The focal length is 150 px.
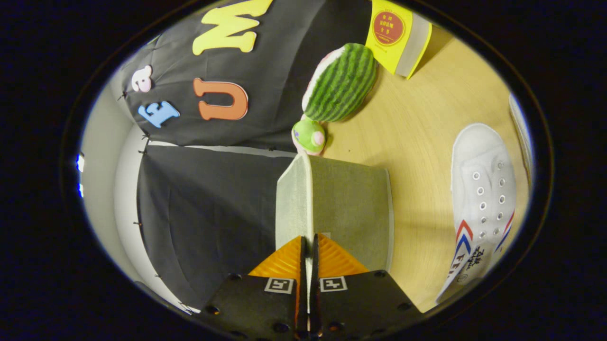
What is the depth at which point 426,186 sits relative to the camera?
0.608ft

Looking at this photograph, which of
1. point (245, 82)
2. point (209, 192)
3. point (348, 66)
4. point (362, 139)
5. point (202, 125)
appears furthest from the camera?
point (209, 192)

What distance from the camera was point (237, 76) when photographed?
468 millimetres

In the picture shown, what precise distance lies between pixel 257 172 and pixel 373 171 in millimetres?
864

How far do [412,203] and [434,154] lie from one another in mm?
100

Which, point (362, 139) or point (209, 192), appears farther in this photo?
point (209, 192)

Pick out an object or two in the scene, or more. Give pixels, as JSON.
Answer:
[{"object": "white shoe", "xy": [481, 199]}, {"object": "storage box", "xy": [348, 209]}]

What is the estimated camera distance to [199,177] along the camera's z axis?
2.777 ft

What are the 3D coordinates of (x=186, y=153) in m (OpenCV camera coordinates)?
(-0.891, -0.155, 0.843)

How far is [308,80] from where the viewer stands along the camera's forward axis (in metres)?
0.516

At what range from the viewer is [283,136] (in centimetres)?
89.4

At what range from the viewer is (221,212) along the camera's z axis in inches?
33.25

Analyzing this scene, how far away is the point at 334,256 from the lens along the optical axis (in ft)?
0.322

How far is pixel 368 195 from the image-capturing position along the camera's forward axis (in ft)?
0.734

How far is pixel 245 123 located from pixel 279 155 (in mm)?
384

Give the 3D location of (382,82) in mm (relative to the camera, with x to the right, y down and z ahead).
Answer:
(186, -254, 278)

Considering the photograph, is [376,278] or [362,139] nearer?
[376,278]

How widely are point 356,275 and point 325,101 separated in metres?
0.387
